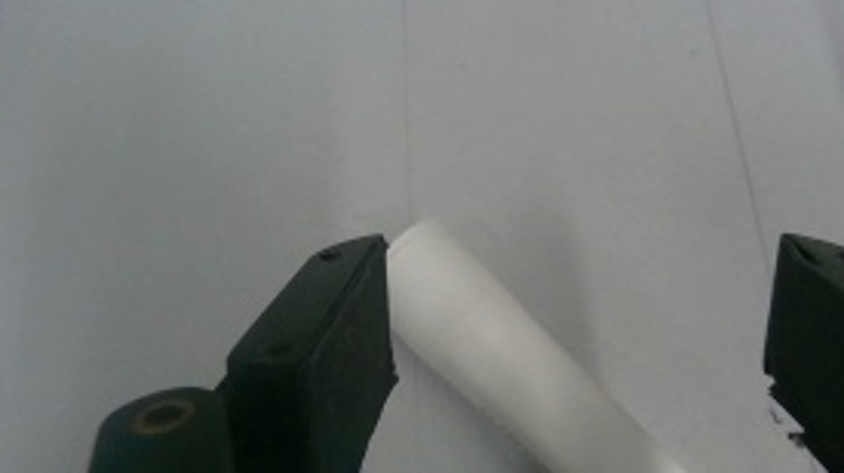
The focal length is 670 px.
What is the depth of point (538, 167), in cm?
17.6
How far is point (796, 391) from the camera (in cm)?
9.3
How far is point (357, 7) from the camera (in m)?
0.186
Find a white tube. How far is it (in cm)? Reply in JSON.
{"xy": [461, 320], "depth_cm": 13.6}
